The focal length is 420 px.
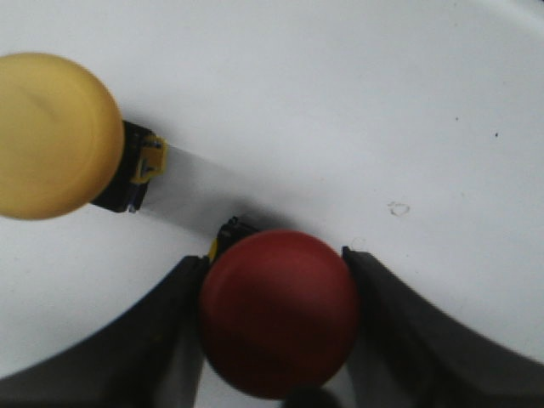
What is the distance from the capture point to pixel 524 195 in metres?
0.189

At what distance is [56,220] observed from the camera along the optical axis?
163mm

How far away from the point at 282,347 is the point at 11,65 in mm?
87

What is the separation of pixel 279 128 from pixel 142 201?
6.3 centimetres

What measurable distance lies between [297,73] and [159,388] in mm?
137

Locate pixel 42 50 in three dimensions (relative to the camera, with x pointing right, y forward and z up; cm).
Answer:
(-9.0, 16.5, 5.3)

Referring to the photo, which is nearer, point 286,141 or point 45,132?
point 45,132

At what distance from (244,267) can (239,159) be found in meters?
0.083

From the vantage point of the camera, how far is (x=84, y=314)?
16.2 centimetres

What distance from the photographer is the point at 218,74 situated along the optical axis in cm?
17.4

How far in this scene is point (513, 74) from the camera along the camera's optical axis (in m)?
0.191

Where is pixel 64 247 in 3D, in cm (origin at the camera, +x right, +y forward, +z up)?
(-8.1, 16.3, -2.4)

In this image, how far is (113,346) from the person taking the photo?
72mm

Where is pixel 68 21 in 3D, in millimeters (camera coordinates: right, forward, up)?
(-81, 167, 65)

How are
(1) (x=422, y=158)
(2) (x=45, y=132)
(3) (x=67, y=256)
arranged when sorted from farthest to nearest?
(1) (x=422, y=158), (3) (x=67, y=256), (2) (x=45, y=132)

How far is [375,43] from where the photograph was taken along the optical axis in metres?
0.184

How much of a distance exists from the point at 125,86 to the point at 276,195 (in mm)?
75

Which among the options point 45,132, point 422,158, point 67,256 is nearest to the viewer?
point 45,132

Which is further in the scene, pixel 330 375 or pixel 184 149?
pixel 184 149

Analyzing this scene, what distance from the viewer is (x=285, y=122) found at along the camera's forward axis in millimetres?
177

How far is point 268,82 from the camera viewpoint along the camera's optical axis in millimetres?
177

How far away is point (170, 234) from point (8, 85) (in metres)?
0.088
